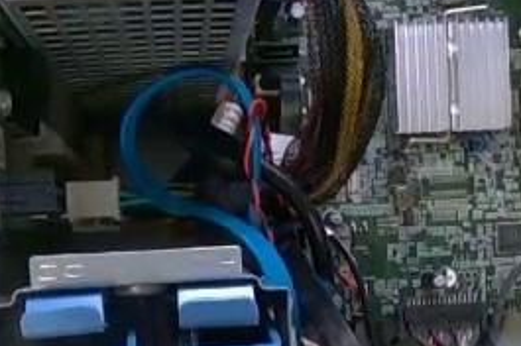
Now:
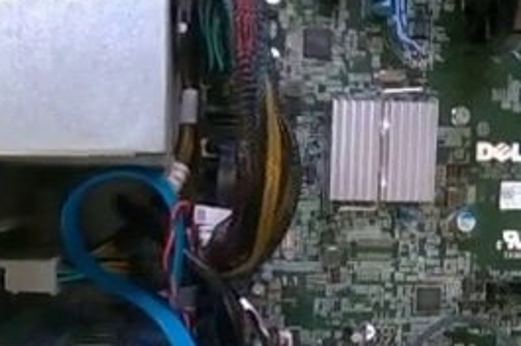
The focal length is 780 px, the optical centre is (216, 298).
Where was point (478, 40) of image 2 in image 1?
out of view
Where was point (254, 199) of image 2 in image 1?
[335, 100]
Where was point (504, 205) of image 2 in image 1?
out of view
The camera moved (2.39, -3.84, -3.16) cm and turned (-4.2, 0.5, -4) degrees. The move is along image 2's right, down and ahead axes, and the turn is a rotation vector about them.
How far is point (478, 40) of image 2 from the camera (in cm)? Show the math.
Same point in image 1: out of view, so can't triangulate
Depth ≈ 28.1 cm
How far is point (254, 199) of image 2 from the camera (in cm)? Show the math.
Same point in image 1: (335, 100)
Lens distortion: small
With the camera's turn undone = (335, 100) rotated by (4.2, -0.5, 4) degrees = (346, 47)
Parallax in y = 47 - 199 = -152 px
Pixels from centre = 47 - 298 = -251 px
Depth = (focal length · move down - pixels from centre · move ahead) / parallax = (780 · (-3.84) - (-251) · (-3.16)) / (-152) = (-2995.2 - 793.16) / (-152) = -3788.36 / (-152) = 24.9 cm
